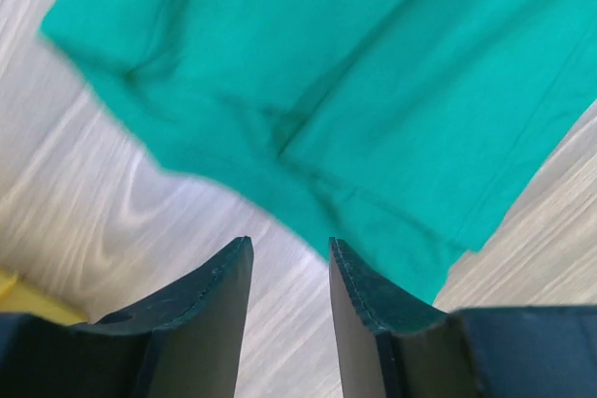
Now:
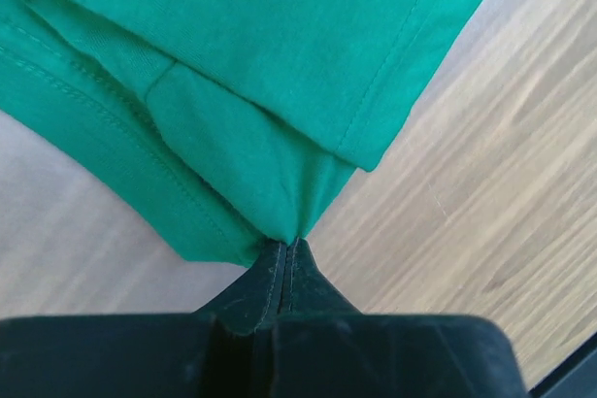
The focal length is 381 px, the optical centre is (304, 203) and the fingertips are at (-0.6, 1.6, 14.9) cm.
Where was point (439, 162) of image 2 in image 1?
[539, 246]
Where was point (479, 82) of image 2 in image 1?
[569, 195]
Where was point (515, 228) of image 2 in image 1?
out of view
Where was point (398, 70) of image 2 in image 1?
[494, 194]
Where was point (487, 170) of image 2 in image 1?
[579, 253]
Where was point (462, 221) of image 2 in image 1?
[558, 288]
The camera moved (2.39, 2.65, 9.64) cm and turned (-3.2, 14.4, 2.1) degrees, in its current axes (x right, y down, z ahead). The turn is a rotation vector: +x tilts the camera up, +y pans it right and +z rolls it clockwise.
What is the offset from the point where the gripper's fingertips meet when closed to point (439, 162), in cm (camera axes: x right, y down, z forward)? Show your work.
Match in image 1: (539, 246)
Lens distortion: small
Without the rotation = (539, 246) rotated by (3.2, -14.4, -2.1) degrees = (423, 215)
Shift in y = 215 - 162 = 53 px
Pixels from centre = 215 - 203 = 12 px
Depth = (focal length * move down - pixels from centre * move ahead) / shift = (381 * 2.65 - 12 * 9.64) / 53 = (1009.65 - 115.68) / 53 = 893.97 / 53 = 16.9 cm
Right of the camera = (x - centre x) * depth / focal length = (439 - 304) * 16.9 / 381 = 6.0 cm
Down from the camera = (y - centre y) * depth / focal length = (162 - 203) * 16.9 / 381 = -1.8 cm
From the fingertips = (right, down, depth) - fingertips = (6.0, -1.8, 16.9) - (-0.6, 1.6, 14.9) = (6.6, -3.4, 2.0) cm
Is that point where the fingertips would close? no
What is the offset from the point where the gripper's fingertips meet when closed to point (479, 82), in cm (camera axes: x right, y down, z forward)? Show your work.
Match in image 1: (569, 195)
Lens distortion: small
Without the rotation = (569, 195) rotated by (3.2, -14.4, -2.1) degrees = (446, 169)
Shift in y = 169 - 82 = 87 px
Pixels from centre = 169 - 203 = -34 px
Depth = (focal length * move down - pixels from centre * move ahead) / shift = (381 * 2.65 - (-34) * 9.64) / 87 = (1009.65 - (-327.76)) / 87 = 1337.41 / 87 = 15.4 cm
Right of the camera = (x - centre x) * depth / focal length = (479 - 304) * 15.4 / 381 = 7.1 cm
Down from the camera = (y - centre y) * depth / focal length = (82 - 203) * 15.4 / 381 = -4.9 cm
From the fingertips = (right, down, depth) - fingertips = (7.1, -4.9, 15.4) - (-0.6, 1.6, 14.9) = (7.7, -6.5, 0.5) cm
Is that point where the fingertips would close? no
